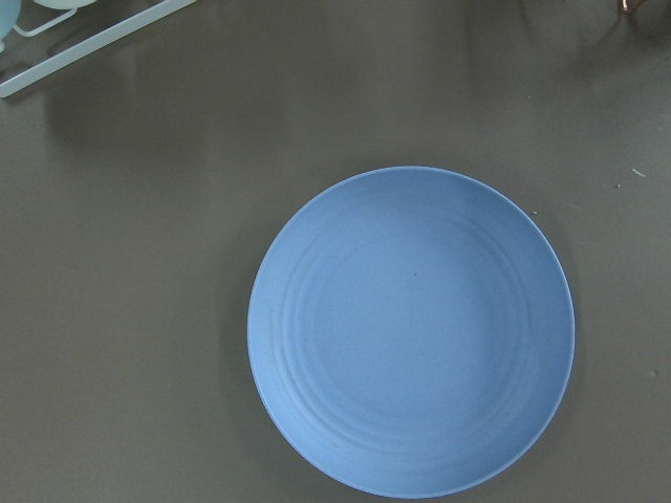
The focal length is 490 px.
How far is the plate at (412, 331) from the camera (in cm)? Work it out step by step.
Physical size ≈ 22.9 cm
Opposite edges: (247, 332), (574, 332)
Size in pixels = 574 - 247 = 327 px
Distance from the camera = focal length · physical size / size in pixels = 490 · 22.9 / 327 = 34.3 cm
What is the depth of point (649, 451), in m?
0.359
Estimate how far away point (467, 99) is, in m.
0.375
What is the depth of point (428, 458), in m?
0.348
